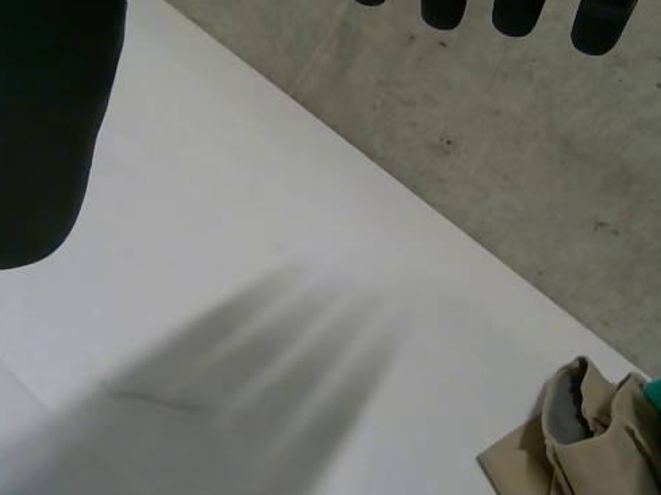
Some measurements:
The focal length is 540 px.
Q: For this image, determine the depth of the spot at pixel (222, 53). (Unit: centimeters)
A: Looks like 69.2 cm.
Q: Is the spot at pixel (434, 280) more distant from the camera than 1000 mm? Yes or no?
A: No
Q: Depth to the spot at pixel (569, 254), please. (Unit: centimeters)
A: Around 62.8 cm.
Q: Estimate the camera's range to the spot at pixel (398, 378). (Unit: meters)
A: About 0.323 m.
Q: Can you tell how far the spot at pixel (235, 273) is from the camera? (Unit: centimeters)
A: Maybe 31.5 cm.
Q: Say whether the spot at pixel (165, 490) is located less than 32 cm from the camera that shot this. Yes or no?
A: Yes
